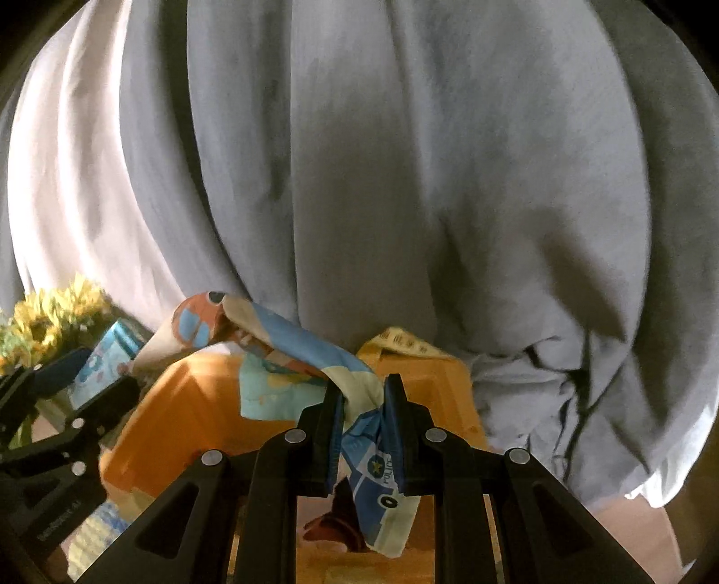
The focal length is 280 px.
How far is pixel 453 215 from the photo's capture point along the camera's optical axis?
25.2cm

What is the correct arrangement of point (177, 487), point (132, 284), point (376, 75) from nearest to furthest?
point (177, 487) < point (376, 75) < point (132, 284)

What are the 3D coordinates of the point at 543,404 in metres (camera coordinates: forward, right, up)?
(0.253, 0.204, -0.109)

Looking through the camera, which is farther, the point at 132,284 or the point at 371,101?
the point at 132,284

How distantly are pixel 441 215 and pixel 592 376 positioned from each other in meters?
0.236

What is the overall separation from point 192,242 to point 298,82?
0.171 meters

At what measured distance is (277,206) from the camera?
0.760 ft

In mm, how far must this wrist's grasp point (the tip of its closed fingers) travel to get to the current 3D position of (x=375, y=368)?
118

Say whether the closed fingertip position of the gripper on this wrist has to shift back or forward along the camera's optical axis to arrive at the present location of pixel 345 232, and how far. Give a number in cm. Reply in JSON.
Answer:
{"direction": "forward", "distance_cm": 7.4}

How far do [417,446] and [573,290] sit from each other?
215 mm

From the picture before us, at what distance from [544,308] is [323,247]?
21.7 centimetres

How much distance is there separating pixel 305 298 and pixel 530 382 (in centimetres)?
26.5

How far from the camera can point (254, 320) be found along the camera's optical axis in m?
0.112

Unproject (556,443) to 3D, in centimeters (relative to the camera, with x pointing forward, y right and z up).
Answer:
(25.2, 24.0, -16.7)

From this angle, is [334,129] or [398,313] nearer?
[334,129]

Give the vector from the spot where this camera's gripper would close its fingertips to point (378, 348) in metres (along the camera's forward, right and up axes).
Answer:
(0.114, 0.012, 0.001)

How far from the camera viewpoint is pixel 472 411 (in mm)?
185

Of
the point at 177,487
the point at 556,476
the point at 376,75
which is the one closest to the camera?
the point at 177,487

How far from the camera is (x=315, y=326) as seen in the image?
0.867 ft

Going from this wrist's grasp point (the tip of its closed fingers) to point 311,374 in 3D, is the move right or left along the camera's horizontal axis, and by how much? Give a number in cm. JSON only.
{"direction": "left", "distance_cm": 2.6}

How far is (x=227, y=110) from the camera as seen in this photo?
6.75 inches

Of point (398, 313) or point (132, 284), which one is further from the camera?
point (132, 284)

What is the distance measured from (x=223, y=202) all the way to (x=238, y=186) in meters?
0.021

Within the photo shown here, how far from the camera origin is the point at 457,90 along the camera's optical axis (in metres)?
0.172

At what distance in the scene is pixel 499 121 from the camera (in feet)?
0.483

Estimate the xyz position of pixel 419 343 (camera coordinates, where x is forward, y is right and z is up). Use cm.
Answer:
(24.3, 5.0, -3.1)

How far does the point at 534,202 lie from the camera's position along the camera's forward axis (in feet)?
0.519
